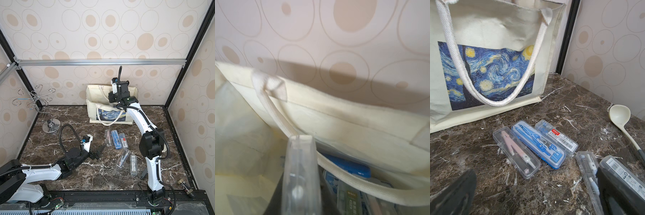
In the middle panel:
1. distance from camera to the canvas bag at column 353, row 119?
Roughly 0.130m
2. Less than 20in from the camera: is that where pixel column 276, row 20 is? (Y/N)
Y
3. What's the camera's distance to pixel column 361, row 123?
Roughly 0.130m
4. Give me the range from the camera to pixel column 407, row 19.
Roughly 0.180m
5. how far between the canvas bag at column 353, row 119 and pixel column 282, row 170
Roughly 0.292m
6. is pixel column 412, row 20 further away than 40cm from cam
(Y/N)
N
